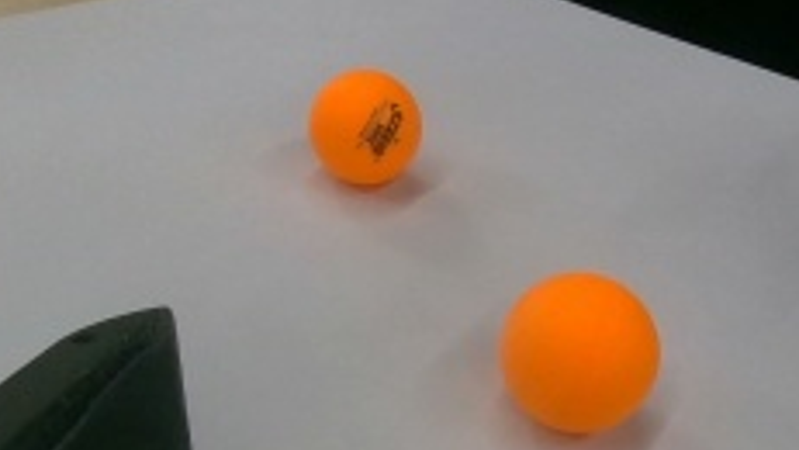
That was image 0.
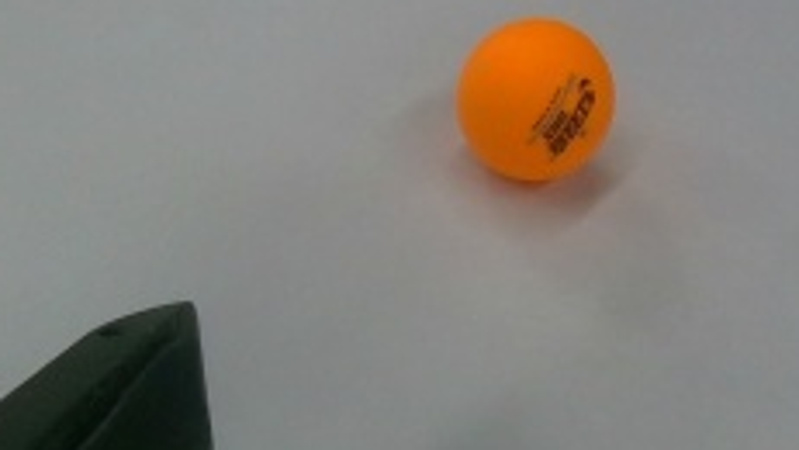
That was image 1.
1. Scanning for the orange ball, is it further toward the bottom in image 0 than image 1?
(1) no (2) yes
2
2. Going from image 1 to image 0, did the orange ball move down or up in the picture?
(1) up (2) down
2
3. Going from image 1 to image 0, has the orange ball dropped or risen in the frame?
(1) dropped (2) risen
1
